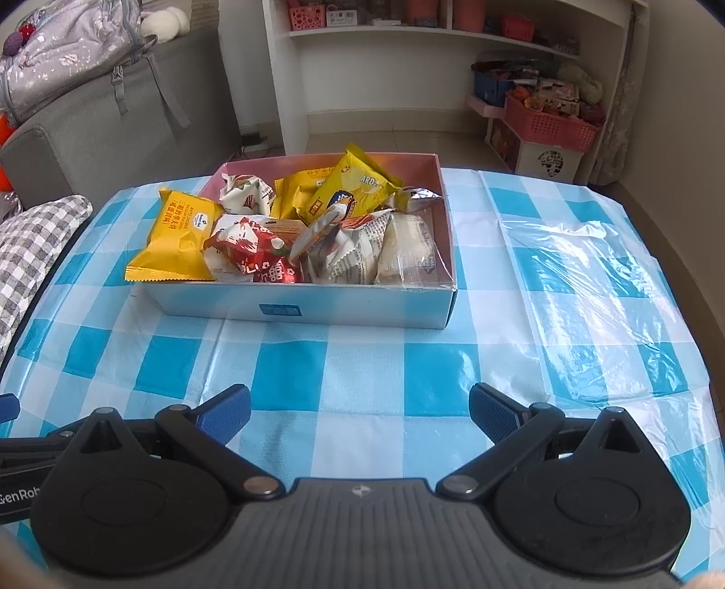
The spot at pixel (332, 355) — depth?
around 24.6 centimeters

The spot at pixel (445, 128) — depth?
around 119.9 centimeters

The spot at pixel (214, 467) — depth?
around 6.0 centimeters

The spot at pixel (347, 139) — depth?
around 117.0 centimeters

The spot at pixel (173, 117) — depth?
around 65.1 centimeters

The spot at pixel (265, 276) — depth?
around 25.6 centimeters

